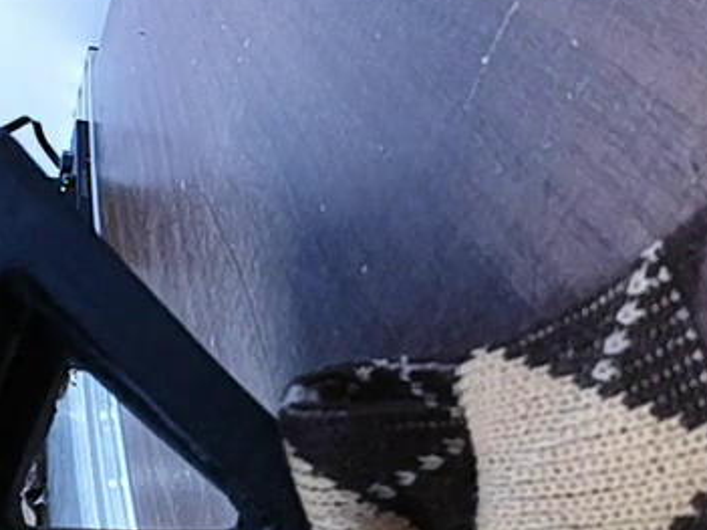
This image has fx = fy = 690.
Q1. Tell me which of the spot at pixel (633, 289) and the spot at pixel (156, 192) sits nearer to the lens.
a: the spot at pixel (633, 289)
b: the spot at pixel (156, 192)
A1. a

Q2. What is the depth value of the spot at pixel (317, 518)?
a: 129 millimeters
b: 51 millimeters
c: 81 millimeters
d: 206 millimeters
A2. c

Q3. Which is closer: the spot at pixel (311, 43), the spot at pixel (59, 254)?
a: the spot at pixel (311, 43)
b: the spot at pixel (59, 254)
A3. b

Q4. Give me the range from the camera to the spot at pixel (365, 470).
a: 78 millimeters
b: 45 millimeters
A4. a

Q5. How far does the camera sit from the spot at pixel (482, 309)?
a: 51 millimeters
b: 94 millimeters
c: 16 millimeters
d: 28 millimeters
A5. b

